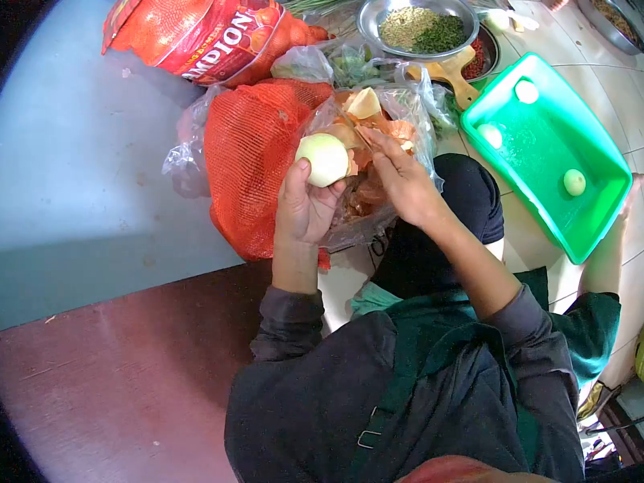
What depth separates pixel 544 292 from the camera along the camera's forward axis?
0.40 metres

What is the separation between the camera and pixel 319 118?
37.5 centimetres

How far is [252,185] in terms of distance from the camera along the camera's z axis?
36.0 centimetres

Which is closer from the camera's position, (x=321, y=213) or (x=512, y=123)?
(x=321, y=213)

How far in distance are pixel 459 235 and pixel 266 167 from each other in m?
0.28

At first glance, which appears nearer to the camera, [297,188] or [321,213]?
[297,188]

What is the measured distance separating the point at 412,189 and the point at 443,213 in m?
0.04

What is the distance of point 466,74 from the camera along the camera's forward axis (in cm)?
42.2

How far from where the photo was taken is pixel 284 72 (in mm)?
436

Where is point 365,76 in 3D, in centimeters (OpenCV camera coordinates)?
(8.5, -36.3, 44.8)

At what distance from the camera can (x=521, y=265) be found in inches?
16.59

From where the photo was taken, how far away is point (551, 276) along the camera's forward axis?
39.0 cm

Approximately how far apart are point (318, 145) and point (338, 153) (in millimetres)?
24

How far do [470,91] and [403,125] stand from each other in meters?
0.25

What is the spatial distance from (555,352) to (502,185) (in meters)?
0.39

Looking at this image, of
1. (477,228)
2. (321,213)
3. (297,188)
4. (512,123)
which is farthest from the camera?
(512,123)

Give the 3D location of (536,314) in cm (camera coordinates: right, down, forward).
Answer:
(25.1, 8.5, 20.0)

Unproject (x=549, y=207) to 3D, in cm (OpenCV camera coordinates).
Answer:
(51.3, -8.5, 38.1)

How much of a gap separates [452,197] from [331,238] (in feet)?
0.74

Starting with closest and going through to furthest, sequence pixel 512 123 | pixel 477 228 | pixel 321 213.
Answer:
pixel 321 213 → pixel 477 228 → pixel 512 123

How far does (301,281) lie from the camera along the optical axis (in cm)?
31.9

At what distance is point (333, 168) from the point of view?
0.884ft

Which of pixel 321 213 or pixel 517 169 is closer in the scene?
pixel 321 213
